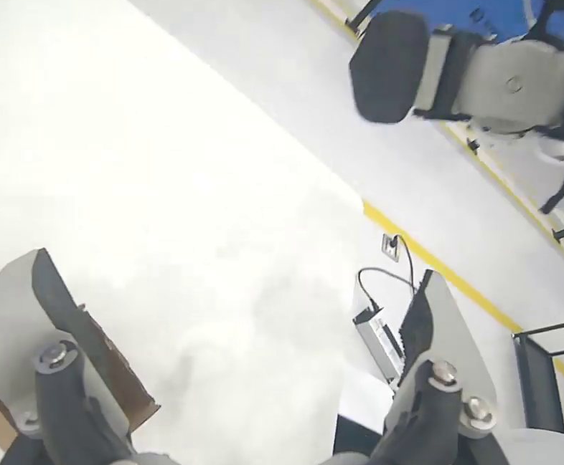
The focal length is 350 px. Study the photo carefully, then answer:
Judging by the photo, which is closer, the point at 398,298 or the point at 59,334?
the point at 59,334

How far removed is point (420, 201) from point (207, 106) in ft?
6.410

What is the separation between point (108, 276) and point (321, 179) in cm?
40.0

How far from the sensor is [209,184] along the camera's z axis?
444mm

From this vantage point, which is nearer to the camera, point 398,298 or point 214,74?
point 214,74

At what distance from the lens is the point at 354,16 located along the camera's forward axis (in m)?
2.663

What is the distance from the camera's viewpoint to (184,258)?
0.375 m

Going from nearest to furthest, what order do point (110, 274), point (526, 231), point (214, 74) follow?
point (110, 274), point (214, 74), point (526, 231)

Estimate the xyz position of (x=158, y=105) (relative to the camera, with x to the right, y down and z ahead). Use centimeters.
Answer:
(-16.2, -16.7, 44.9)

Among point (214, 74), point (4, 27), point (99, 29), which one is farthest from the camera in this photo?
point (214, 74)

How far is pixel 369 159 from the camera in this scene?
2.054 meters

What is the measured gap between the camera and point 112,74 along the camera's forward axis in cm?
42.4

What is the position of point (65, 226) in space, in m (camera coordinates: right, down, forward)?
(-0.205, -0.006, 0.308)

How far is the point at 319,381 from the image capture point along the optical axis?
0.422 metres

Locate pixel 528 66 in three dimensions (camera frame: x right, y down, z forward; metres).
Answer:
(0.135, -0.091, 0.197)

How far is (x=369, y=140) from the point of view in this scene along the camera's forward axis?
215.1 centimetres

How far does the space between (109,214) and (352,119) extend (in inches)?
79.33

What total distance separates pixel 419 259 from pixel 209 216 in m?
1.708

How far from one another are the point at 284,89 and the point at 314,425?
5.749 feet

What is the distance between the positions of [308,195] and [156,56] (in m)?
0.303

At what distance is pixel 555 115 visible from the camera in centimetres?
19.7

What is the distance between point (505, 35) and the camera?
252.8 centimetres

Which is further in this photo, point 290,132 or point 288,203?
point 290,132
